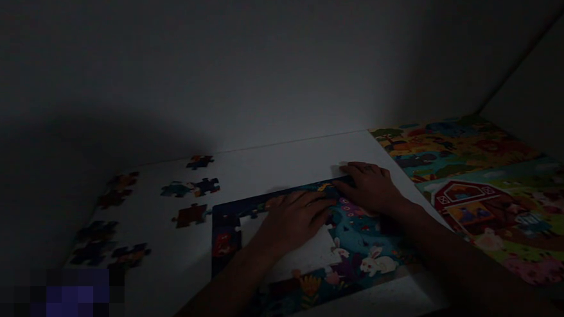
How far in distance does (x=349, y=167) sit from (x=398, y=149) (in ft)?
0.495

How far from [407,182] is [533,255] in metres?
0.217

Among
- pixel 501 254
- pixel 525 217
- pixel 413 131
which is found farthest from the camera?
pixel 413 131

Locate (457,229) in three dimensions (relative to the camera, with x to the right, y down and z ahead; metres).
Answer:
(0.269, 0.144, 0.248)

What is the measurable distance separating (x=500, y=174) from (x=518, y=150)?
118 millimetres

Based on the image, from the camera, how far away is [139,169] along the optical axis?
0.527m

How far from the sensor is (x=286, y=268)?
26.6 cm

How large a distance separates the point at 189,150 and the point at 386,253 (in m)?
0.510

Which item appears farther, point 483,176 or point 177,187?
point 177,187

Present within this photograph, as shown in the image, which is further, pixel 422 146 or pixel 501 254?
pixel 422 146

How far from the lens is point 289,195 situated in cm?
32.9

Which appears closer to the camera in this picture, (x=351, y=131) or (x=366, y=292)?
(x=366, y=292)

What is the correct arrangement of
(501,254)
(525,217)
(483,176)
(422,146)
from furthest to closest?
(422,146)
(483,176)
(525,217)
(501,254)

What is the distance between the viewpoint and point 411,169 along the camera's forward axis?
1.190 feet

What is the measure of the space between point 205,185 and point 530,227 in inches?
22.63

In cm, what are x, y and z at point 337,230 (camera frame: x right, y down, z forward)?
(8.7, 15.3, 29.3)

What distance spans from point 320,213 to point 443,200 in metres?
0.222

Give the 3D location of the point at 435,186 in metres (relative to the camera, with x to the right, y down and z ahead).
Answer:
(0.283, 0.068, 0.315)

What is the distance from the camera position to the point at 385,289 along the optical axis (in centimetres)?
21.3

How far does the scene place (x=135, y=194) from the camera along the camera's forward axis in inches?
18.16

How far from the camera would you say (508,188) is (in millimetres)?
282

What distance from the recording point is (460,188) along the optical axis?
0.303m

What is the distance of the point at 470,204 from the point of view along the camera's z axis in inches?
10.90
